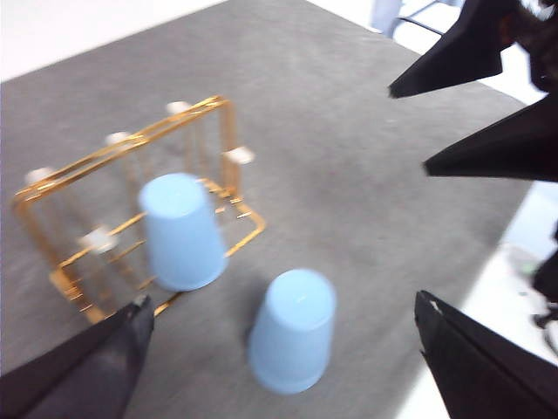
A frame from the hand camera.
measured depth of the mid cup at column 180, row 230: 363 mm
lens-to-pixel column 69, row 208 distance: 530 mm
nearest pick (pixel column 485, row 71, pixel column 495, row 188): pixel column 485, row 71
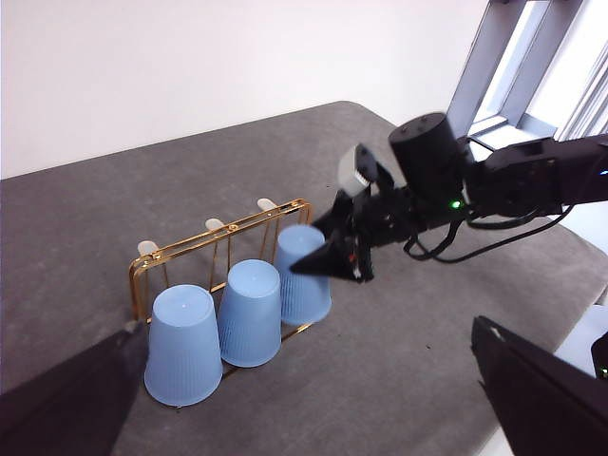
measured depth of the rack at column 219, row 237: 472 mm
lens-to-pixel column 335, row 57 distance: 1129 mm
nearest pick (pixel column 210, row 331, pixel column 183, row 28): pixel column 210, row 331
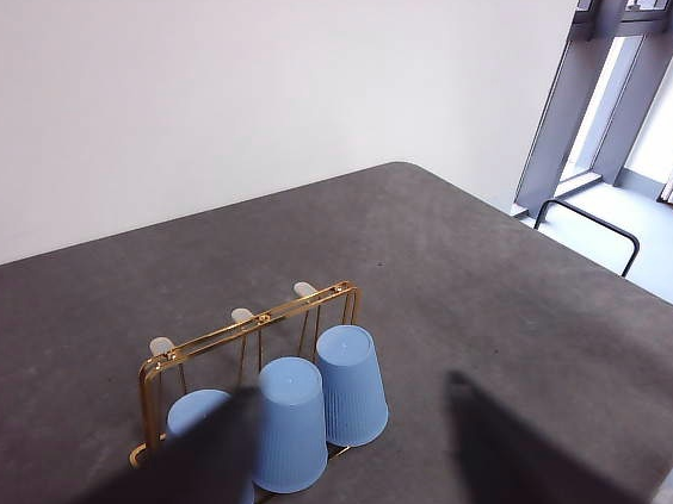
measured depth of the mid cup at column 289, row 424: 468 mm
lens-to-pixel column 510, row 431 distance: 91 mm
nearest pick (pixel column 316, row 200, pixel column 184, row 167): pixel column 184, row 167
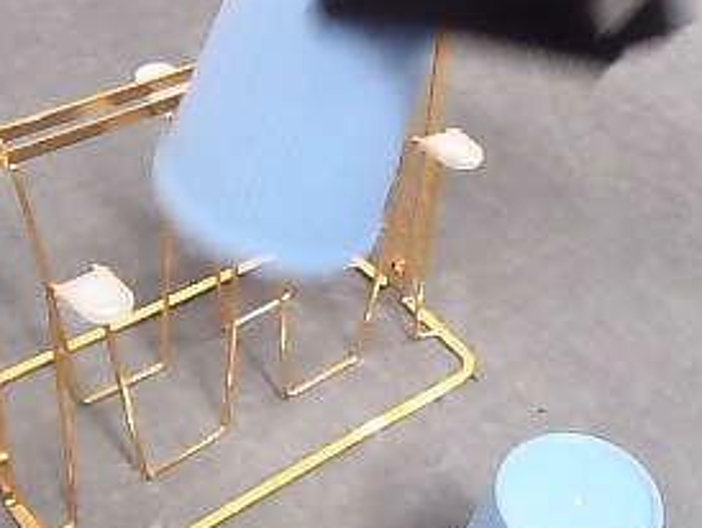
measured depth of pixel column 359, row 267: 639 mm
lens-to-held cup at column 288, row 73 distance: 319 mm
nearest pick (pixel column 24, row 311, pixel column 375, row 62): pixel column 375, row 62
